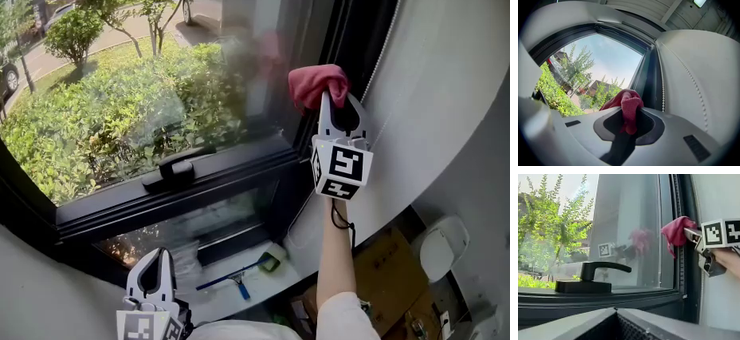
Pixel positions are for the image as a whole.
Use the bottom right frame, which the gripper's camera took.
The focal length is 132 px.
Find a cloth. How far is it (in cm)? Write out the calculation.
Position in the image: (676, 230)
Opposite edges: (665, 226), (686, 241)
Span in pixels = sqrt((686 - 665)^2 + (241 - 226)^2) = 26 px
Actual span: about 9.1 cm
Distance from the camera = focal length * actual span / span in pixels = 132 * 9.1 / 26 = 46.2 cm
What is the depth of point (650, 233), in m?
0.541
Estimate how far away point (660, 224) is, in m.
0.528
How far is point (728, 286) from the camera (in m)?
0.346
